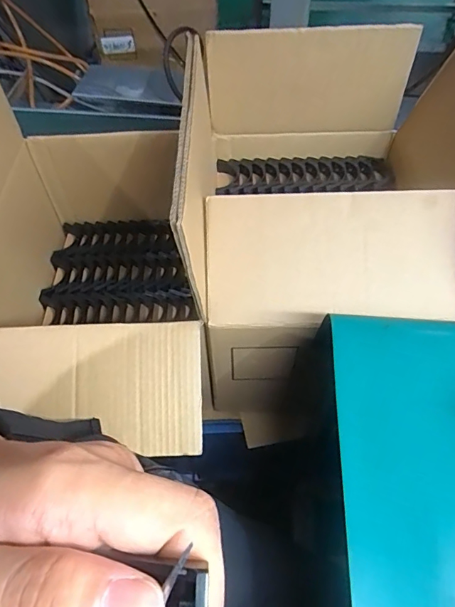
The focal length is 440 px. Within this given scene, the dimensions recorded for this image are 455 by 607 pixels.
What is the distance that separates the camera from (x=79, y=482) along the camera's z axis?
11.9cm

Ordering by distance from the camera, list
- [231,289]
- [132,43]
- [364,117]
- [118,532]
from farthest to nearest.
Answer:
[132,43]
[364,117]
[231,289]
[118,532]

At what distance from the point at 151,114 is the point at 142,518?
1099 millimetres

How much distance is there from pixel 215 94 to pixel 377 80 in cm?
25.3

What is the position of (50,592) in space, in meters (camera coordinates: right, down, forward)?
(-0.043, 0.069, 0.101)

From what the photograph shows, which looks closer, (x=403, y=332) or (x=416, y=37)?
(x=403, y=332)

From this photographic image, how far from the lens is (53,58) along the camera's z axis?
3.919 ft

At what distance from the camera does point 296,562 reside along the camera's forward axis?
47.1 cm

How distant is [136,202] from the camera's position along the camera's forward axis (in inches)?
33.67

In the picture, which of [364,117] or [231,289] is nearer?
[231,289]

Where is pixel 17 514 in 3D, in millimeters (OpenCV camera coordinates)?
(-56, 57, 114)

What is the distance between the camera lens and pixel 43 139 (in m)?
0.76

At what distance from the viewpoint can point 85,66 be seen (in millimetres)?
1215

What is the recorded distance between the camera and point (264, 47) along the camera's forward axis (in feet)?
2.17

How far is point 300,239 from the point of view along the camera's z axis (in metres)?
0.54

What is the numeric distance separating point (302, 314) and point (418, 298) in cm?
13.8

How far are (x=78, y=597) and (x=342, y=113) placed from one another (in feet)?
2.55

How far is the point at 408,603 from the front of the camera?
307 millimetres

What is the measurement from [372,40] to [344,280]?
0.37 m

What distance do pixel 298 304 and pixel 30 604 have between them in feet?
1.49

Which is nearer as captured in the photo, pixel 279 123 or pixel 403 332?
pixel 403 332

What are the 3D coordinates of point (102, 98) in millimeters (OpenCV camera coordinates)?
(-308, -498, 1112)

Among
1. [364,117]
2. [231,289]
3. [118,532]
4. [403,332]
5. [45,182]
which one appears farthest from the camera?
[45,182]
